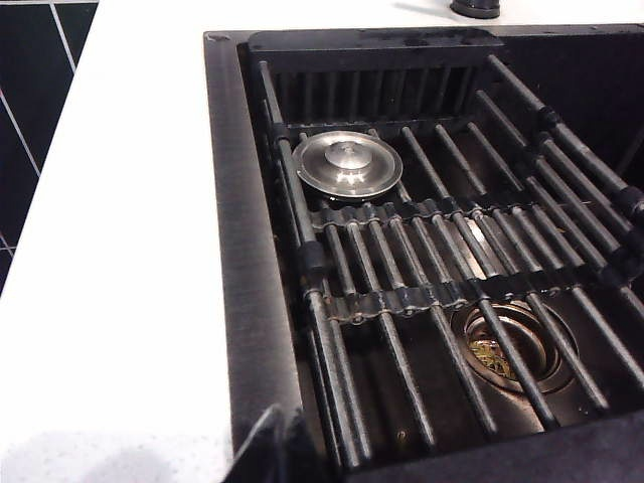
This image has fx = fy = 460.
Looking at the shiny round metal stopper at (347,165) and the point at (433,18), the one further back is the point at (433,18).
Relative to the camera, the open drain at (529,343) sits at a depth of 278 millimetres.
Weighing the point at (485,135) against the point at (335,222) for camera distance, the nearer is the point at (335,222).
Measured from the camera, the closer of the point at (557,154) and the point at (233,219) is the point at (233,219).
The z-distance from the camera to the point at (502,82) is 373 millimetres.
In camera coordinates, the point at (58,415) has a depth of 152 millimetres.
